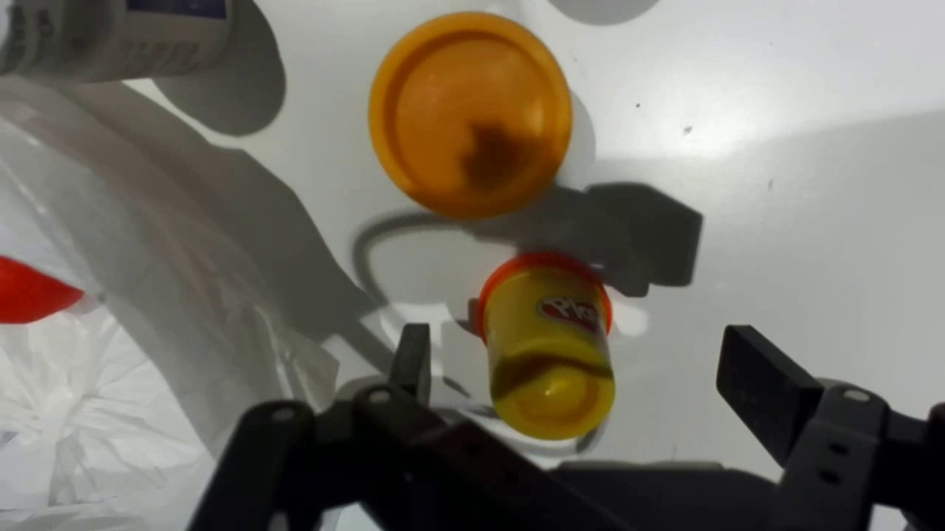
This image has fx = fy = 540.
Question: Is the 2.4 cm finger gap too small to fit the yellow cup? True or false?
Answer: true

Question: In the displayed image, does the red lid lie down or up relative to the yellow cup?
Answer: up

